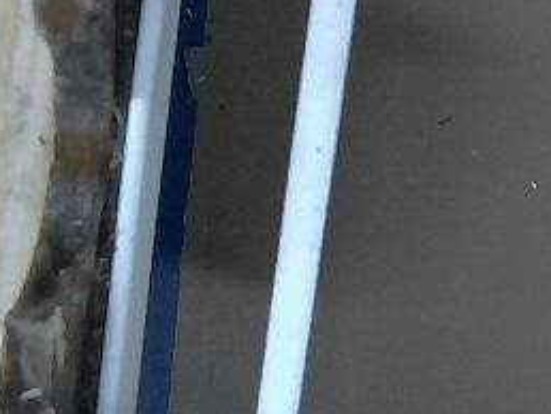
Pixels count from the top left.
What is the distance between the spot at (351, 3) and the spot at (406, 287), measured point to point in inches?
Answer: 6.2 inches.
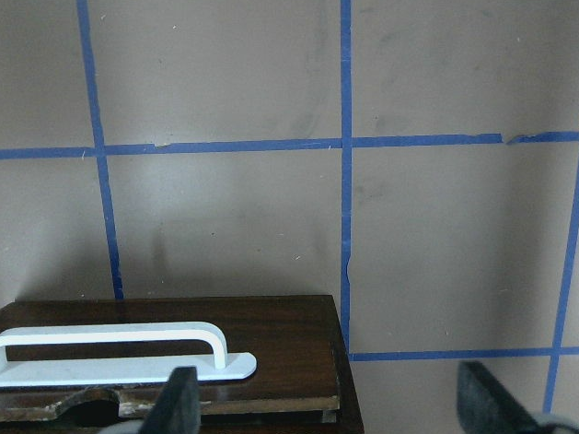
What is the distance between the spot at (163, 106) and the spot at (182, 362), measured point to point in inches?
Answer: 9.4 inches.
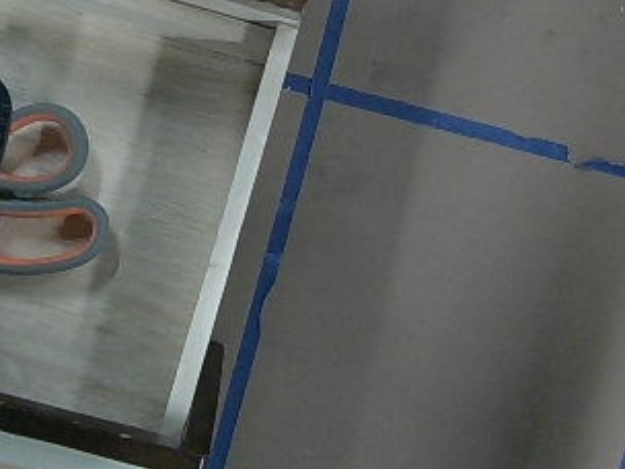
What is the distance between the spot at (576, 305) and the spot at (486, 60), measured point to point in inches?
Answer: 6.1 inches.
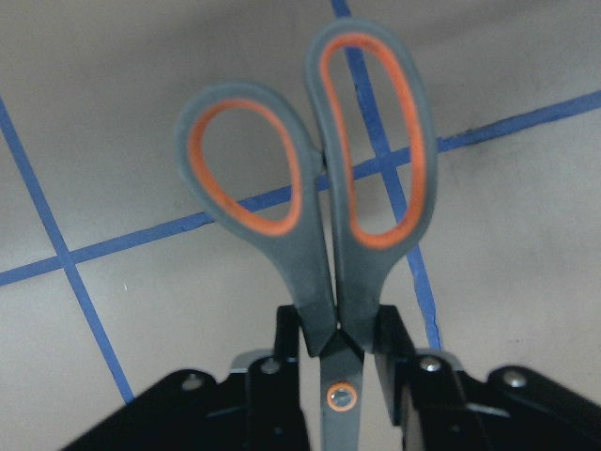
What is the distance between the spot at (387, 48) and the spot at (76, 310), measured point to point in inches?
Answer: 10.9 inches.
